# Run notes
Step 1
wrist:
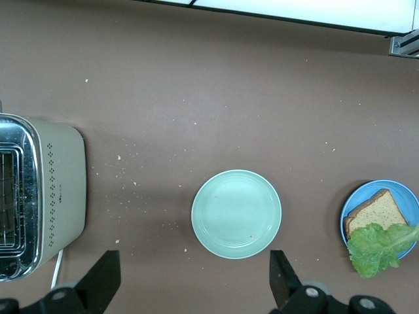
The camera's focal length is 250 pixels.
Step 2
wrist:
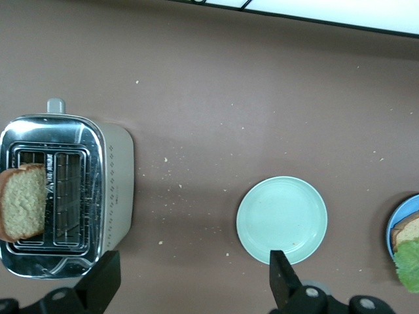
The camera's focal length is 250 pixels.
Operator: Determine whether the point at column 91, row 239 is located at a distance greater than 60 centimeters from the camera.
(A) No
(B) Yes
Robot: (A)
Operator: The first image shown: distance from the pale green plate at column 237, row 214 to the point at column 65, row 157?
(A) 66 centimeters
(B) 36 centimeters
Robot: (B)
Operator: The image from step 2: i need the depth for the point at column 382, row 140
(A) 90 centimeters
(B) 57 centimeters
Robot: (B)
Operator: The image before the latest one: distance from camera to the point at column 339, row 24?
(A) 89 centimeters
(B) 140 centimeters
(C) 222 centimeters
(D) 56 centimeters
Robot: (D)
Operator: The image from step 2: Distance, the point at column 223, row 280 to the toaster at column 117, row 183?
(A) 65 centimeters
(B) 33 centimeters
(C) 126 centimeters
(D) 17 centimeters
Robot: (B)
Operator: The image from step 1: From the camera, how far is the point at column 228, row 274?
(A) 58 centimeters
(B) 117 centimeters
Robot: (A)
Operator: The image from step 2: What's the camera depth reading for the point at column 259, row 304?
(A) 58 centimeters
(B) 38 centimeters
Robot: (A)
